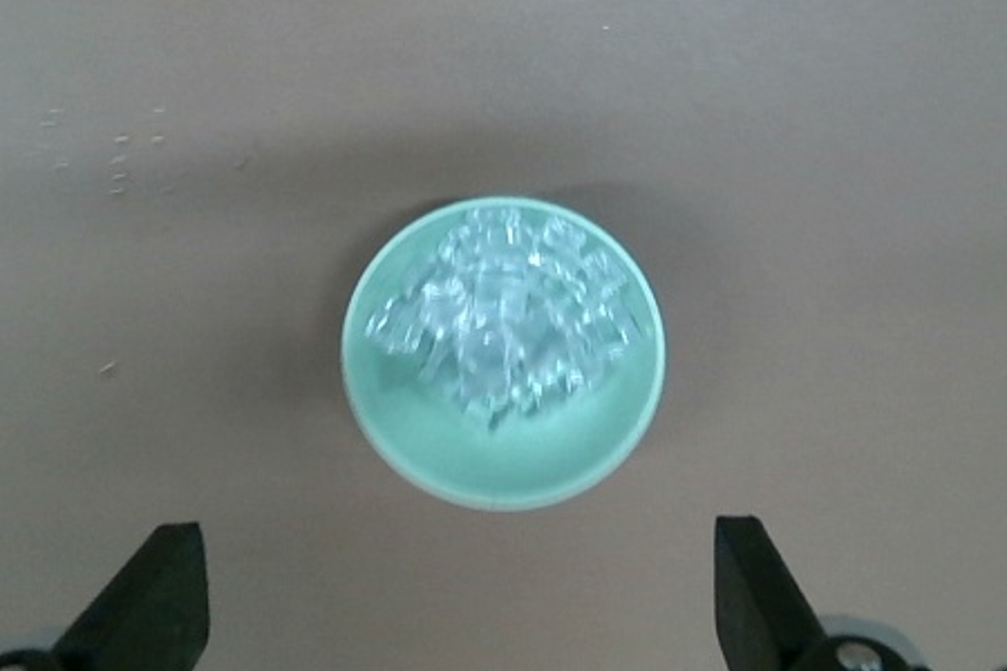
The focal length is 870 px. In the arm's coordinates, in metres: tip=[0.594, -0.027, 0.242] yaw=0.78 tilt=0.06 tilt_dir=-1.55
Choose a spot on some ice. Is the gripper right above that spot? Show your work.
Ice: at (515, 318)
Spot straight below the gripper: (506, 281)
Offset right in the picture: about 0.004 m
Offset up in the picture: about -0.016 m
Picture right, in the arm's axes = (cos(yaw), sin(yaw)) = (cos(0.78), sin(0.78)) = (0.711, 0.703)
Picture up, in the arm's axes = (-sin(yaw), cos(yaw)) = (-0.703, 0.711)
Move = offset right * picture right + offset up * picture up = 0.004 * (0.711, 0.703) + (-0.016) * (-0.703, 0.711) = (0.014, -0.009) m
New position = tip + move = (0.594, -0.027) + (0.014, -0.009) = (0.608, -0.036) m
Distance to move = sqrt(0.014^2 + (-0.009)^2) = 0.017 m
Lined up (within 0.02 m)? 0.017 < 0.02, so yes
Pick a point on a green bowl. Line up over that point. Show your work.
Green bowl: at (540, 461)
Spot straight below the gripper: (506, 281)
Offset right in the picture: about 0.014 m
Offset up in the picture: about -0.081 m
Picture right, in the arm's axes = (cos(yaw), sin(yaw)) = (cos(0.78), sin(0.78)) = (0.711, 0.703)
Picture up, in the arm's axes = (-sin(yaw), cos(yaw)) = (-0.703, 0.711)
Move = offset right * picture right + offset up * picture up = 0.014 * (0.711, 0.703) + (-0.081) * (-0.703, 0.711) = (0.067, -0.048) m
New position = tip + move = (0.594, -0.027) + (0.067, -0.048) = (0.661, -0.075) m
Distance to move = sqrt(0.067^2 + (-0.048)^2) = 0.082 m
Already lined up (within 0.02 m)? 0.082 >= 0.02, so no
